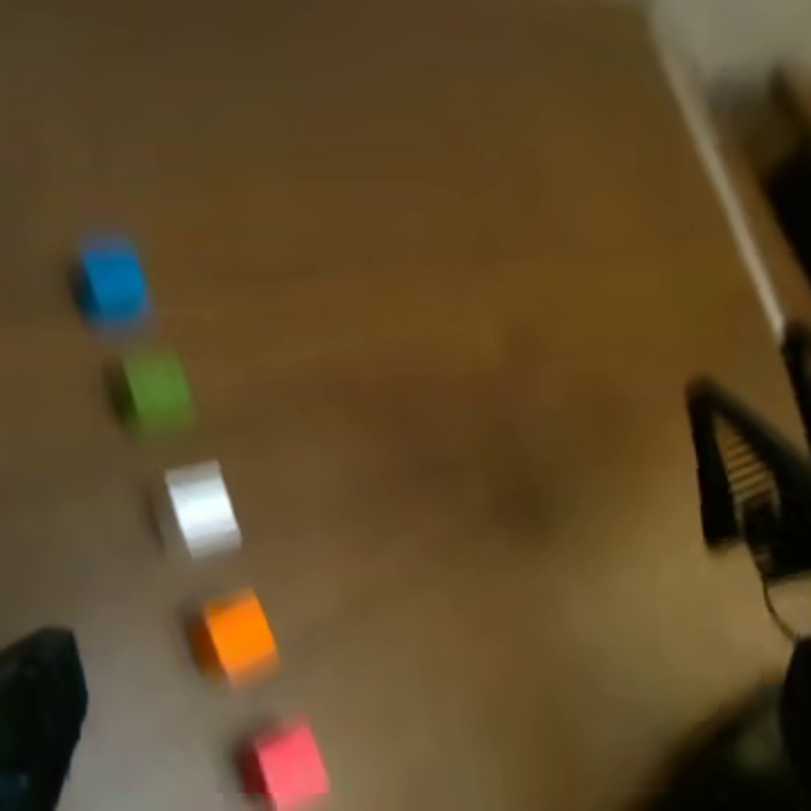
Q: Imagine looking back at the camera from the far side of the scene. Would the blue cube seen at [111, 273] be on your left or right compared to the red cube seen at [287, 776]? Return JSON.
A: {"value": "right"}
Q: If the blue cube seen at [111, 273] tows the red cube seen at [287, 776] behind it, which way is the pair heading in the image, right or left? Return JSON.
A: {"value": "left"}
Q: Plotting raw top-origin pixel (x, y) centers on a standard y-up chart, which point sits nearer the chart's top, the red cube seen at [287, 776] or the green cube seen at [152, 386]? Return JSON.
A: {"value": "the red cube"}
Q: If the robot grabbed at the view's centre and missed the green cube seen at [152, 386], on which side of the green cube seen at [152, 386] did that attempt land, left or right? Return JSON.
A: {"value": "right"}
Q: From the wrist camera's view, if the gripper slides left, is it moving toward or away from the green cube seen at [152, 386]? Return JSON.
A: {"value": "toward"}
